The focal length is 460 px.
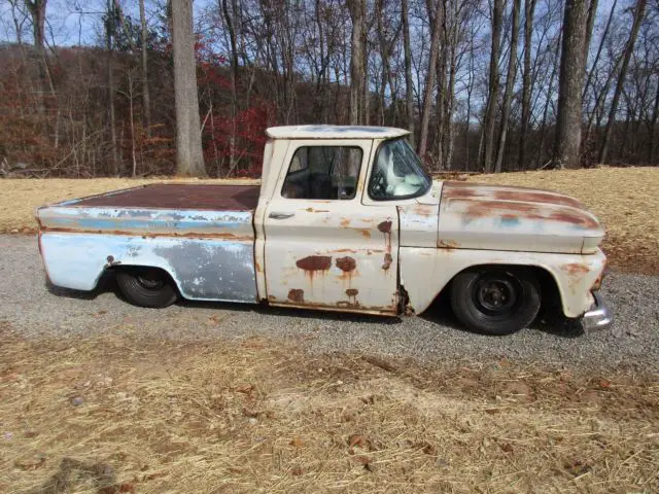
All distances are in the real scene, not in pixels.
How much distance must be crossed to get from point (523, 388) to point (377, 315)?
4.45 ft

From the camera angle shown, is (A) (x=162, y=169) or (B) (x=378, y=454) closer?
(B) (x=378, y=454)

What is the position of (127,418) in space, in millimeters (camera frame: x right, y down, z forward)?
(-1258, 1066, 2830)

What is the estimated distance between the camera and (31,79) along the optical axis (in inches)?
867

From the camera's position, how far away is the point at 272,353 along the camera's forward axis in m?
3.61

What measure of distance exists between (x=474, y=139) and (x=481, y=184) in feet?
170

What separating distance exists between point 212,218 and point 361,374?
1.83m

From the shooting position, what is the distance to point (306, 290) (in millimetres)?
3900

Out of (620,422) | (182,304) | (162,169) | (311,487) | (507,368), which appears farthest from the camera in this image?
(162,169)

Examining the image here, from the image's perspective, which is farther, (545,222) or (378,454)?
(545,222)

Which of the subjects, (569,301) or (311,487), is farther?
(569,301)

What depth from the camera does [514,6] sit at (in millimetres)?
23859

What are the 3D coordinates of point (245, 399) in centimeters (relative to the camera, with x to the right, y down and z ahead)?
(-55, 101, 301)

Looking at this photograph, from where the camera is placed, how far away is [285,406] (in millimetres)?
2939

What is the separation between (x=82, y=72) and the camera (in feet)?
79.2

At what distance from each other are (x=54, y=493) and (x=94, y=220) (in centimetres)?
255

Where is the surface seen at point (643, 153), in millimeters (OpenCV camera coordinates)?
(27929, -8301, 40562)

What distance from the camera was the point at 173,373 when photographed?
3346 mm

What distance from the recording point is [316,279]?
3.85 metres

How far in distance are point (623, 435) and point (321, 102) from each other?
30.3 metres

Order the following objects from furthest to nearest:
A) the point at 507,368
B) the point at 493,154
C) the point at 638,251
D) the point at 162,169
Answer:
the point at 493,154 > the point at 162,169 > the point at 638,251 > the point at 507,368

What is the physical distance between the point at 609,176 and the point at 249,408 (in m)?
9.43

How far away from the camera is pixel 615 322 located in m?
3.99
